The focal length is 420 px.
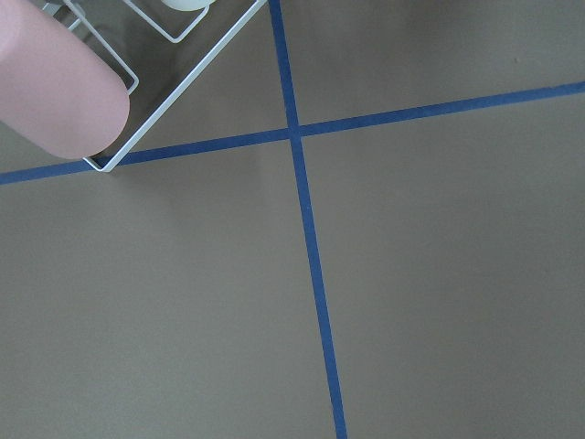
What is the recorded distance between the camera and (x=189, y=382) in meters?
0.392

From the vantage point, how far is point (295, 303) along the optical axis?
389 mm

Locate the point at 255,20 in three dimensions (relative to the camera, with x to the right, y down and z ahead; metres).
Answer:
(-0.033, -0.178, 0.377)

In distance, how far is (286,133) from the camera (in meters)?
0.382

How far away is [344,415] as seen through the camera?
0.394m

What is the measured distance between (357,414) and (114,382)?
0.227 m

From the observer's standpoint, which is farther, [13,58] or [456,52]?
[456,52]

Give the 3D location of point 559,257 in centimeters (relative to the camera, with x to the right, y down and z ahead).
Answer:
(24.5, 3.3, 38.8)

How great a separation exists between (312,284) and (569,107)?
28.2 cm

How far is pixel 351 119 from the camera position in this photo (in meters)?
0.382

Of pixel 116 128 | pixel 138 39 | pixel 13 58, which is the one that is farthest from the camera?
pixel 138 39

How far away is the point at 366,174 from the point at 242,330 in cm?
18.3

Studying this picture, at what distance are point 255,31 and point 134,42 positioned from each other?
0.353 feet

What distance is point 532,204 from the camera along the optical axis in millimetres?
386

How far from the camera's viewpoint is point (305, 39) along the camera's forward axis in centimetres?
37.8

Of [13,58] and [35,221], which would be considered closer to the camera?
[13,58]

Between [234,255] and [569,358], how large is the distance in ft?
1.066

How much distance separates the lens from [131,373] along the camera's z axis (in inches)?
15.41

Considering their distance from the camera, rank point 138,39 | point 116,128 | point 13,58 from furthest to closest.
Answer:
point 138,39 > point 116,128 > point 13,58

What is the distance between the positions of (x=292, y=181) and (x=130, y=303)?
18.6cm

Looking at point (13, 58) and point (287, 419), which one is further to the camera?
point (287, 419)

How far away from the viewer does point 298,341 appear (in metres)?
0.391

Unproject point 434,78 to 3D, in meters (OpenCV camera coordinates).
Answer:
(0.127, -0.128, 0.380)
